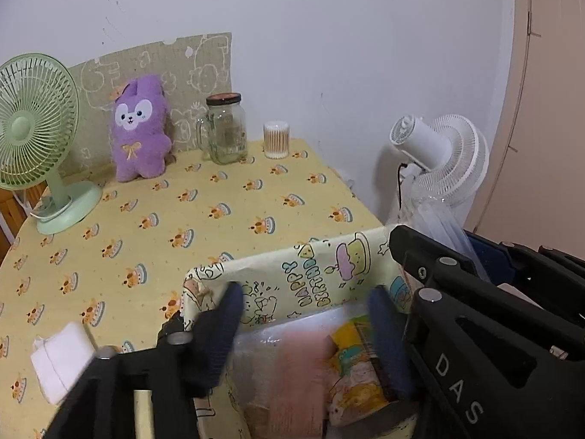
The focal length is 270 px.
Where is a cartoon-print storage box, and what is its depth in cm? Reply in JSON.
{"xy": [301, 275], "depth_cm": 20.1}
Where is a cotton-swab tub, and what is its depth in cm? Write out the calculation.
Position in the image: (277, 140)
Edges: (263, 140), (289, 140)
Size in the image = 289 - 263 = 26 px
Actual size: about 5.6 cm
Depth = focal length * actual size / size in the image = 270 * 5.6 / 26 = 58.2 cm
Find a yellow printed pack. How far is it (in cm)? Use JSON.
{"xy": [357, 374], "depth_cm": 16.1}
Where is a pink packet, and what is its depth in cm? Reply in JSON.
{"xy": [297, 387], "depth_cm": 17.3}
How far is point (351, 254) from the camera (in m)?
0.211
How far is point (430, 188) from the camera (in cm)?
65.5
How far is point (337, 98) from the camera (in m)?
0.647
